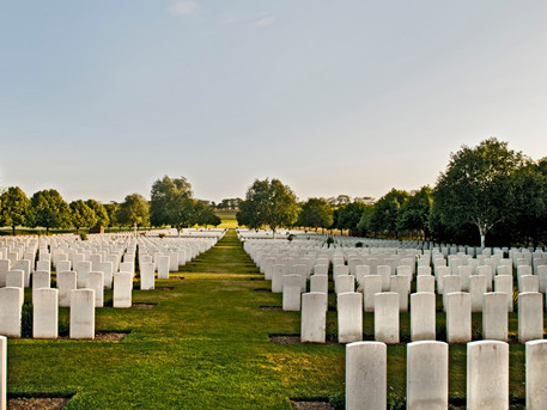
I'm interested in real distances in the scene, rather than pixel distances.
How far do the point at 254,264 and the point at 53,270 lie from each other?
391 inches

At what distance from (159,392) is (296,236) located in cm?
5968

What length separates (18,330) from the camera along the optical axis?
7.70m

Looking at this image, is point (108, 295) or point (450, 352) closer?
point (450, 352)

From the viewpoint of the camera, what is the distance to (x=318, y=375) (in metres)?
6.47

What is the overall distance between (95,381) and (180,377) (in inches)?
43.7

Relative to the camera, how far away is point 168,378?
19.7 feet

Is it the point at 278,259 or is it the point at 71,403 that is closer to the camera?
the point at 71,403

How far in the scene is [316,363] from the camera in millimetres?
6995

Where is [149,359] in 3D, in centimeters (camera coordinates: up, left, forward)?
(-237, 192, 686)

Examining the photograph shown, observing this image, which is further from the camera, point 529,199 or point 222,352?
point 529,199

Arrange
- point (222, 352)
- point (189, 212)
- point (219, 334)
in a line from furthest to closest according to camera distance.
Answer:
point (189, 212), point (219, 334), point (222, 352)

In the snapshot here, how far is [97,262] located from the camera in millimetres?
15117

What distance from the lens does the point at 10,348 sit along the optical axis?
7.04 m

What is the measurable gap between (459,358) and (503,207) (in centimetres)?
2831

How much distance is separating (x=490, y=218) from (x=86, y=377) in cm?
3264

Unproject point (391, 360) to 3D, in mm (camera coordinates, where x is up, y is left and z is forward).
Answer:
(-2402, -1795, 7336)

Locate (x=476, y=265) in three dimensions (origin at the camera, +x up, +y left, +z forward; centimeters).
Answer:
(-193, -633, 1527)

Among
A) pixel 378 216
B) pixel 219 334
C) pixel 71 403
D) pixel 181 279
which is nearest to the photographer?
pixel 71 403

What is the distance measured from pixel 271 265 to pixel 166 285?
3931mm

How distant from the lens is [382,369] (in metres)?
4.93

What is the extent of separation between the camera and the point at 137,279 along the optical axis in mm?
16974

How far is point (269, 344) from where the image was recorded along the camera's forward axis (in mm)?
7963
